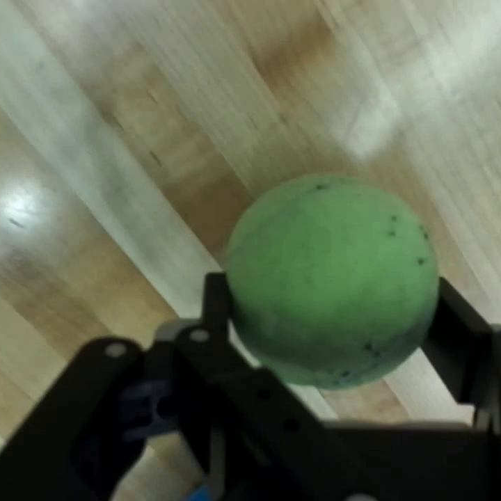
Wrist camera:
[request] Would the green ball make it through a 4.6 in-wide passage? Write 1 for yes and 0 for no.
[reply] 1
[request] Report the depth value at the green ball.
[reply] 5.4 in
